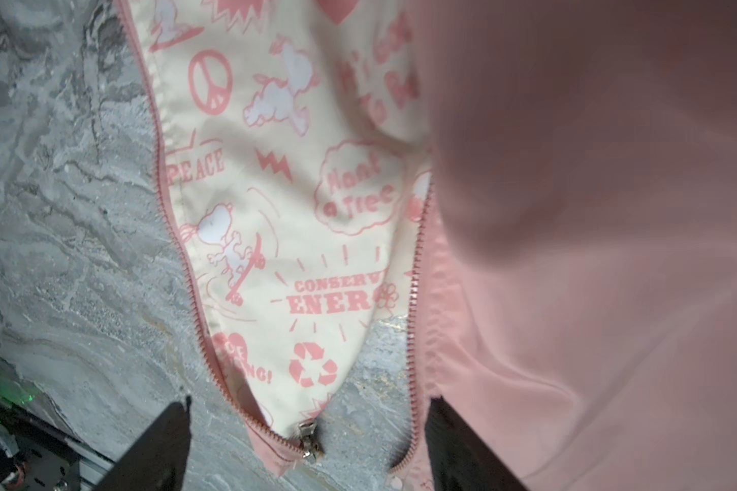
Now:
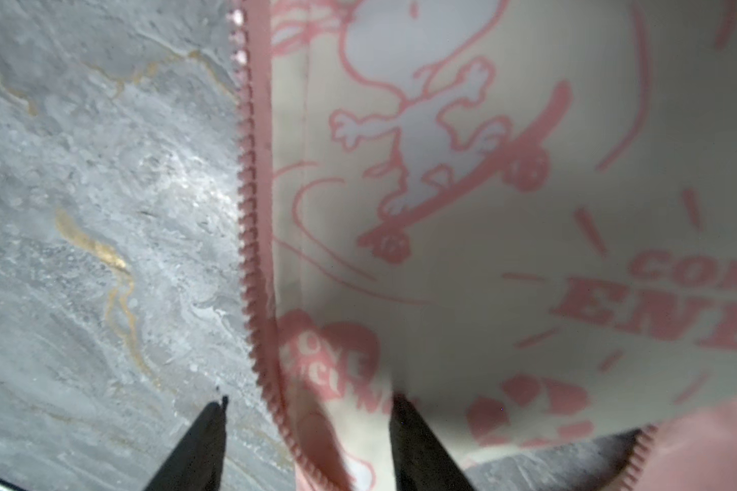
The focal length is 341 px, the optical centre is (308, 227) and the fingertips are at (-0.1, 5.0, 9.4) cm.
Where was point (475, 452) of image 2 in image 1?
[307, 392]
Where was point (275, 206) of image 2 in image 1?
[200, 291]
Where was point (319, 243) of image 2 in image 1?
[217, 302]
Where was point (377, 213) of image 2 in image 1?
[228, 286]
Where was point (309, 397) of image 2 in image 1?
[239, 376]
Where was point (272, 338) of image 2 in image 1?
[211, 347]
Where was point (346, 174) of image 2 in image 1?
[217, 274]
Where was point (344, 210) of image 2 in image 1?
[220, 288]
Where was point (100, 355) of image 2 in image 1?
[169, 380]
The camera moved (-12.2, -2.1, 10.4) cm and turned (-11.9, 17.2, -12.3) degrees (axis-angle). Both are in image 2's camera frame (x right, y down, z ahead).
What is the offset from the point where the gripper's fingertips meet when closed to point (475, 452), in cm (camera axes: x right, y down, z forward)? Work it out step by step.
Same point in image 1: (307, 392)
Lens distortion: small
Without the rotation = (307, 392) rotated by (11.9, -17.2, 12.3) degrees = (178, 304)
Shift in x = 178 − 475 = -297 px
Pixels from centre = 178 − 308 = -130 px
Depth = (focal length × move right − pixels from centre × move ahead) ÷ shift = (341 × (-12.2) − (-130) × 10.4) ÷ (-297) = (-4160.2 − (-1352)) ÷ (-297) = -2808.2 ÷ (-297) = 9.5 cm
Right of the camera ≈ 4.7 cm
Down from the camera ≈ 5.9 cm
From the fingertips = (right, down, depth) − fingertips = (4.7, 5.9, 9.5) − (-0.1, 5.0, 9.4) = (4.8, 0.9, 0.1) cm
Between the fingers? maybe
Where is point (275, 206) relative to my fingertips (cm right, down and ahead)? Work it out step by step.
Same point in image 1: (200, 291)
Lens distortion: small
Without the rotation = (200, 291) rotated by (11.9, -17.2, 12.3) degrees = (68, 184)
Shift in x = 68 − 275 = -207 px
Pixels from centre = 68 − 308 = -240 px
Depth = (focal length × move right − pixels from centre × move ahead) ÷ shift = (341 × (-12.2) − (-240) × 10.4) ÷ (-207) = (-4160.2 − (-2496)) ÷ (-207) = -1664.2 ÷ (-207) = 8.0 cm
Right of the camera = (x − centre x) × depth ÷ focal length = (275 − 308) × 8.0 ÷ 341 = -0.8 cm
Down from the camera = (y − centre y) × depth ÷ focal length = (206 − 227) × 8.0 ÷ 341 = -0.5 cm
From the fingertips = (right, down, depth) − fingertips = (-0.8, -0.5, 8.0) − (-0.1, 5.0, 9.4) = (-0.7, -5.5, -1.4) cm
Between the fingers? no
